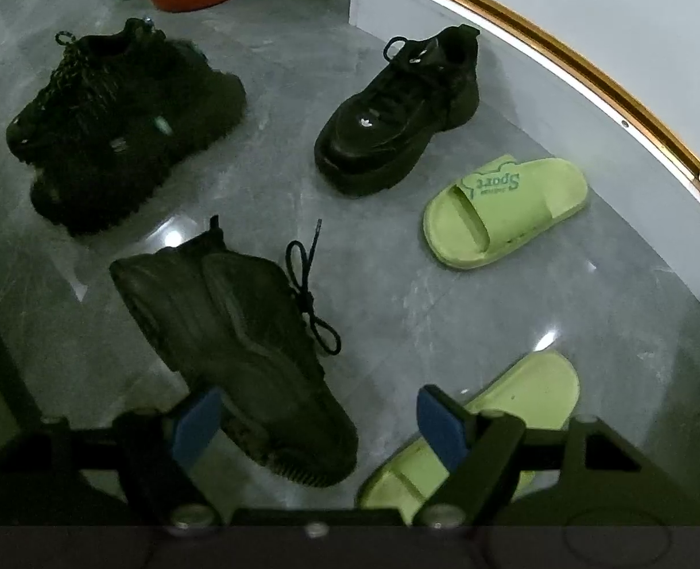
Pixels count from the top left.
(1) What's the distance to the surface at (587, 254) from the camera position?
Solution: 18.4 inches
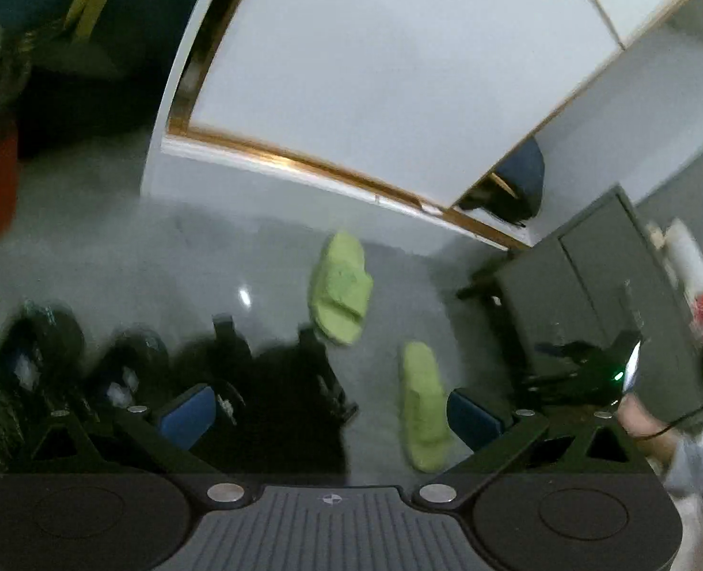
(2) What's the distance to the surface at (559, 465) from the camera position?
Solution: 2.5 inches
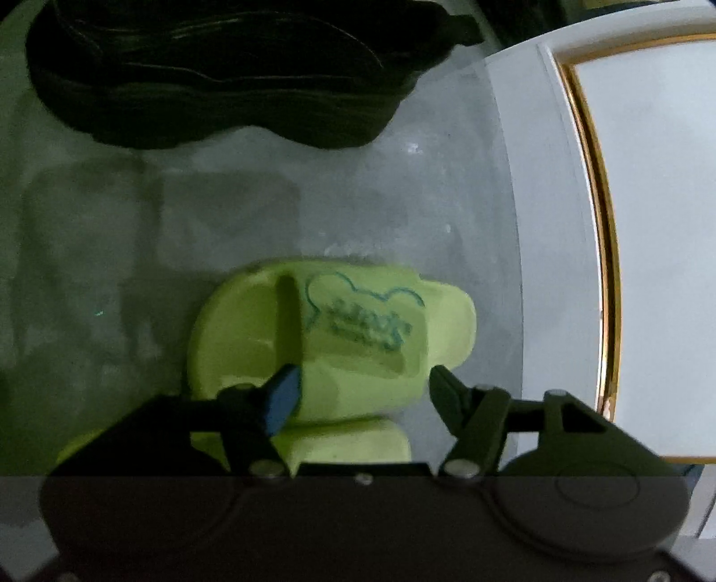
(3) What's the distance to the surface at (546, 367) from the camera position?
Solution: 12.8 inches
